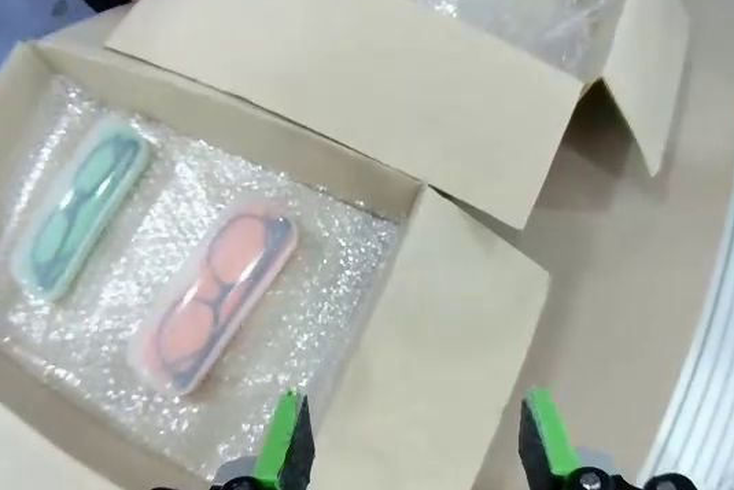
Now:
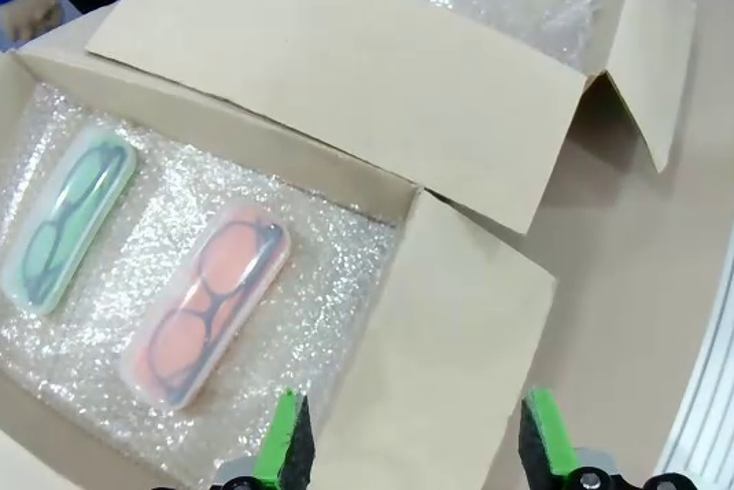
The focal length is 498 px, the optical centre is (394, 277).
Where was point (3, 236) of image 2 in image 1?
[13, 224]
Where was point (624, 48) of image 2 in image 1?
[621, 57]
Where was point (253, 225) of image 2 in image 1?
[261, 219]
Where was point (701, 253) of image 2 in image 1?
[691, 256]
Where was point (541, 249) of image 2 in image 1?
[537, 246]
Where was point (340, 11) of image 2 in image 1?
[352, 16]
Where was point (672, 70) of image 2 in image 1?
[666, 80]
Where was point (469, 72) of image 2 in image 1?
[473, 77]
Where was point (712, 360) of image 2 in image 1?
[702, 363]
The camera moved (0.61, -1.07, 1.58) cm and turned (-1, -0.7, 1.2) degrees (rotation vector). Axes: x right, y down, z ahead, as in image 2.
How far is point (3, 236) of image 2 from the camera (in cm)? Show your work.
Match in image 1: (13, 224)
Lens distortion: too large to triangulate
Depth by eye ~ 33.9 cm
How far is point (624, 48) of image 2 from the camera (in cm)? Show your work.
Match in image 1: (621, 57)
Lens distortion: too large to triangulate
Depth by eye ~ 30.6 cm
